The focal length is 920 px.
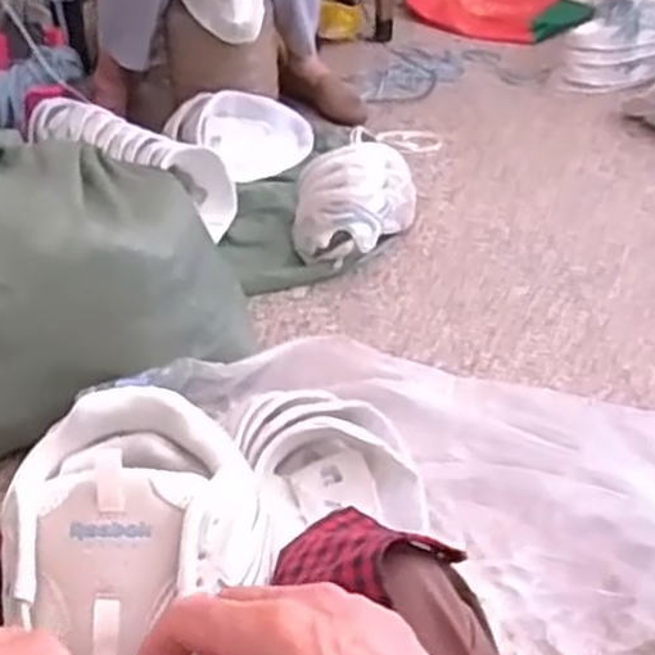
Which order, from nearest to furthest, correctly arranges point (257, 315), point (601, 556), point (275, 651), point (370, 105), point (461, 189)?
point (275, 651), point (601, 556), point (257, 315), point (461, 189), point (370, 105)

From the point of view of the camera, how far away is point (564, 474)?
1031mm

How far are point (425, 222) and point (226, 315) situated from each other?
485 millimetres

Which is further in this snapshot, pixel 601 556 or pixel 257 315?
pixel 257 315

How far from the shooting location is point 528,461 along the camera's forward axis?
41.68 inches

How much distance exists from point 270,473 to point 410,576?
581mm

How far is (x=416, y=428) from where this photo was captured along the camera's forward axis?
111.7 centimetres

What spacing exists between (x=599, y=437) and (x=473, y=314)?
0.302m

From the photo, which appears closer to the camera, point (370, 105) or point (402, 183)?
point (402, 183)

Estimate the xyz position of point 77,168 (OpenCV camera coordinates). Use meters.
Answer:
(-0.303, -0.192, 1.112)

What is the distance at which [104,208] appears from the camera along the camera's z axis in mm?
1034

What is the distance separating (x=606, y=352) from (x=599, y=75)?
2.802 feet

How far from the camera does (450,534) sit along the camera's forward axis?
3.209ft

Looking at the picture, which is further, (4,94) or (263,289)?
(4,94)

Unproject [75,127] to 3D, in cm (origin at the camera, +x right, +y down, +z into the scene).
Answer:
(-42.3, -33.4, 153.8)

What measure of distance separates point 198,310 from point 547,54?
1.283 m

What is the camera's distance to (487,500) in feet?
3.365

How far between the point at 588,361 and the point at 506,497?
306mm

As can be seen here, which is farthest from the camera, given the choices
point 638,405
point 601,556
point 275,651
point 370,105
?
point 370,105

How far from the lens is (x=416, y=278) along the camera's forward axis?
4.628ft

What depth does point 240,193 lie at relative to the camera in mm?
1564

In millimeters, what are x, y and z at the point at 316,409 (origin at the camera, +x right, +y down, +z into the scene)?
(-12, 91, 1019)

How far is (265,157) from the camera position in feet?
5.420
